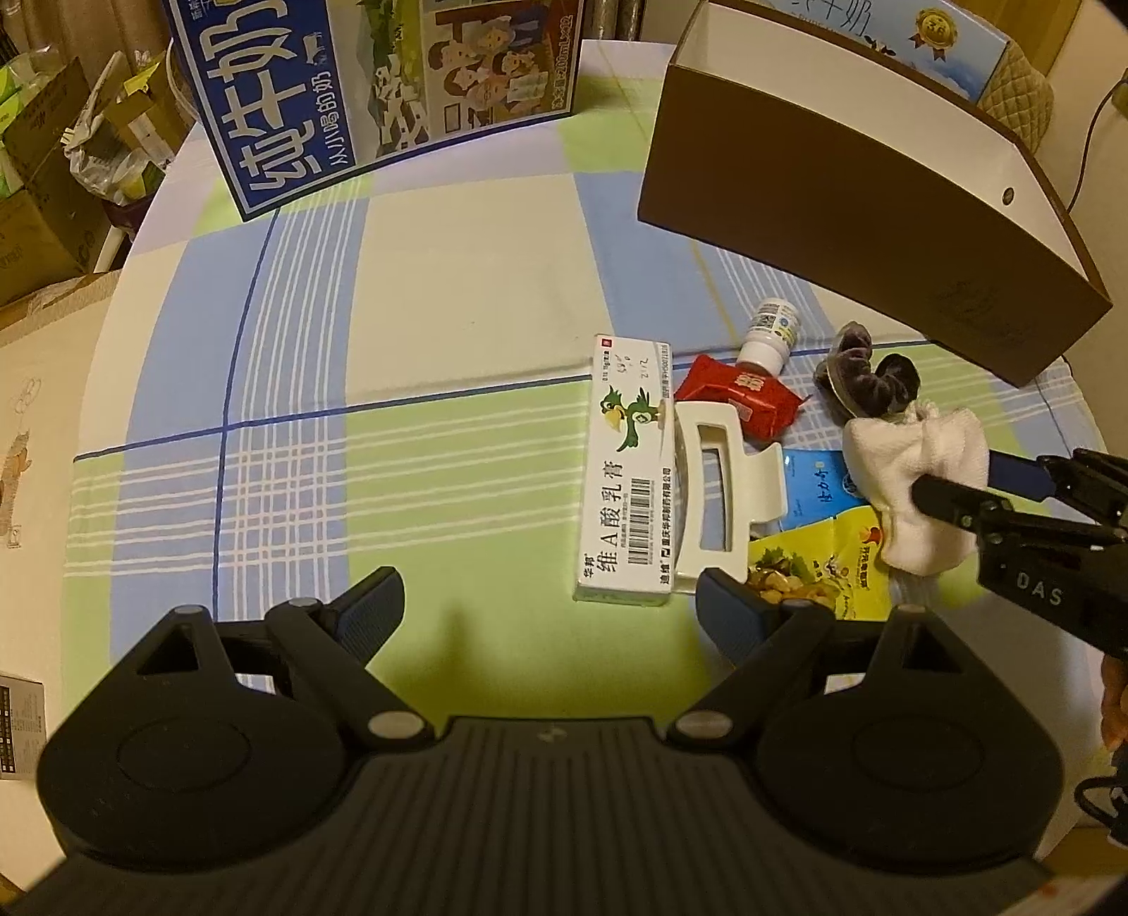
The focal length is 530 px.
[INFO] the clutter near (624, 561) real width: 37 millimetres
